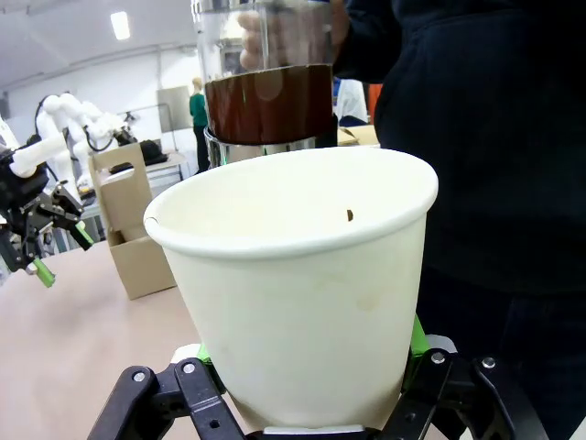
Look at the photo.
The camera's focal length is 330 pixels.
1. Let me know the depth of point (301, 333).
0.07 m
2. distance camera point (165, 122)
5.70 m
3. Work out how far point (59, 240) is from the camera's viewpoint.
2.03 m
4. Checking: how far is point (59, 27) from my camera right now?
2.57 m
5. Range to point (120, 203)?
0.51 m
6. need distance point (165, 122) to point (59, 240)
4.25 m
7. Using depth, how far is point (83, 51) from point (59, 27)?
1.68 m
